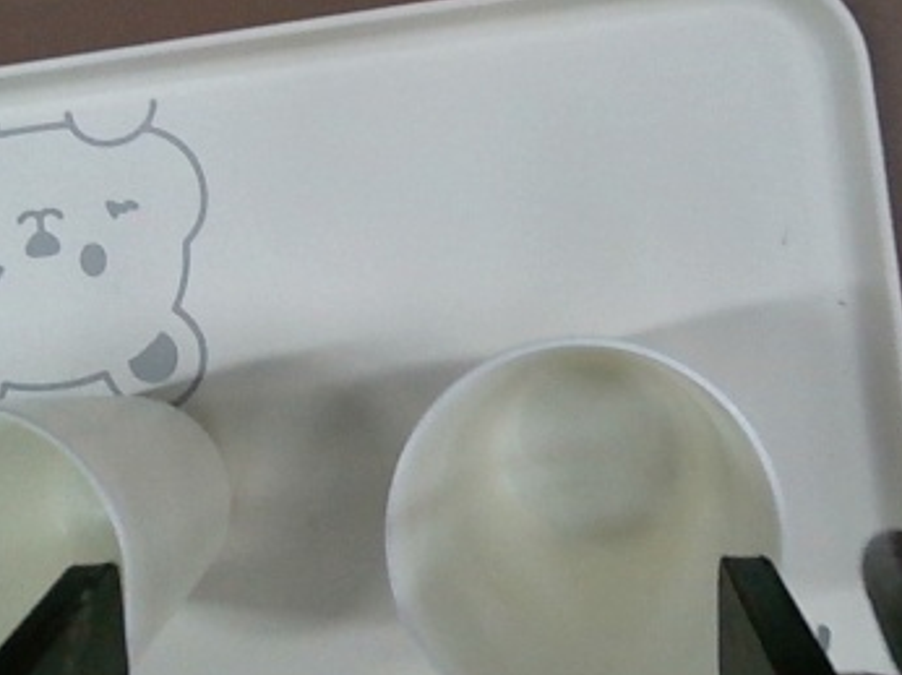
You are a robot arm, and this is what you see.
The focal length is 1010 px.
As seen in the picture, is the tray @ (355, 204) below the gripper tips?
no
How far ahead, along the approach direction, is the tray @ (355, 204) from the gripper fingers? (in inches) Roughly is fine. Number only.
5
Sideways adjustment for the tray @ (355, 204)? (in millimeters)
25 left
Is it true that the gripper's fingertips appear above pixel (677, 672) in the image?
yes
